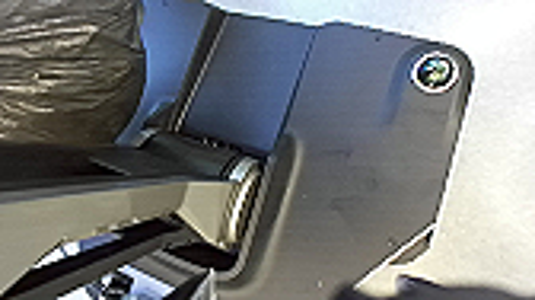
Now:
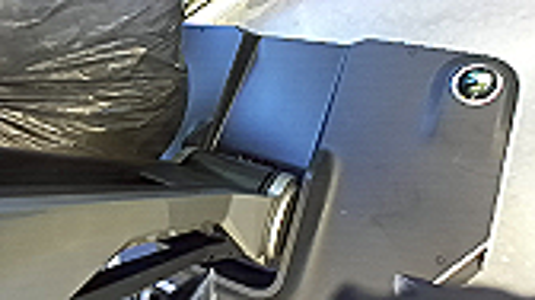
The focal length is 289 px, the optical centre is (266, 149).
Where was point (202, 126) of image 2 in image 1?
[164, 106]
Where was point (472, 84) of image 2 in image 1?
[431, 72]
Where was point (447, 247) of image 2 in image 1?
[398, 229]
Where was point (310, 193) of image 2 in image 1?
[272, 177]
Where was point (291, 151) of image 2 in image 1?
[256, 135]
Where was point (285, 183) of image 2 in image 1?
[246, 168]
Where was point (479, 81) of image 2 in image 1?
[437, 68]
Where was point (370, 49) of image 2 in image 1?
[338, 32]
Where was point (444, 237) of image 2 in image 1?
[396, 220]
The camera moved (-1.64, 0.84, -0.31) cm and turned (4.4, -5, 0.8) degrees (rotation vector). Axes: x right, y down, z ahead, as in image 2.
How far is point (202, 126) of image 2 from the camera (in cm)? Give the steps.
Same point in image 1: (164, 106)
Lens distortion: small
With the camera's turn undone = (164, 106) rotated by (-4.4, 5, -0.8) degrees = (192, 131)
Parallax in x = 192 - 202 = -10 px
Pixels from centre = 192 - 266 = -74 px
Depth = (focal length × move right - pixels from centre × move ahead) / parallax = (289 × (-1.64) - (-74) × (-0.31)) / (-10) = (-473.96 - 22.94) / (-10) = -496.9 / (-10) = 49.7 cm
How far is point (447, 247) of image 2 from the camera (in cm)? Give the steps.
Same point in image 1: (398, 229)
Lens distortion: small
With the camera's turn undone = (398, 229) rotated by (-4.4, 5, -0.8) degrees = (435, 256)
Parallax in x = 435 - 447 = -12 px
Pixels from centre = 435 - 266 = 169 px
Depth = (focal length × move right - pixels from centre × move ahead) / parallax = (289 × (-1.64) - 169 × (-0.31)) / (-12) = (-473.96 - (-52.39)) / (-12) = -421.57 / (-12) = 35.1 cm
